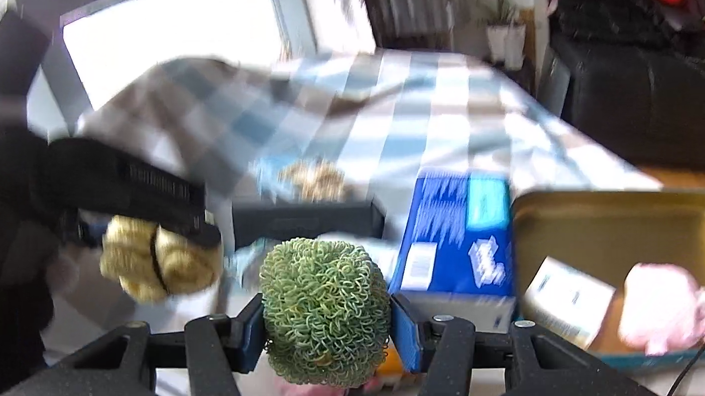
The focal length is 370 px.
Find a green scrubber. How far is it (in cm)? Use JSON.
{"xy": [325, 311], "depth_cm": 10.7}
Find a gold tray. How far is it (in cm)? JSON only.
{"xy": [622, 211], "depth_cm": 32.3}
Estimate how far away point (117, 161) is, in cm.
13.2
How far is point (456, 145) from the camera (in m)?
0.492
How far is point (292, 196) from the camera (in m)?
0.467
